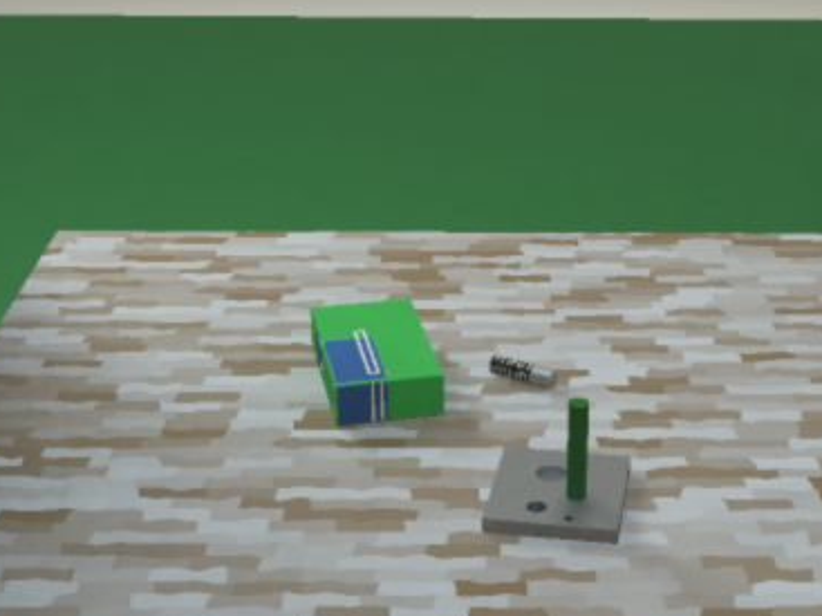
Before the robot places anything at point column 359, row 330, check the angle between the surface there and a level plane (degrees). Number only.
0

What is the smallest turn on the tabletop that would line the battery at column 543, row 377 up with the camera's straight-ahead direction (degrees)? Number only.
56

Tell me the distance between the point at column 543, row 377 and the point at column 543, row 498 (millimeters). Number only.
164

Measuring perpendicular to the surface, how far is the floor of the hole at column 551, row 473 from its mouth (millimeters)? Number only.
4

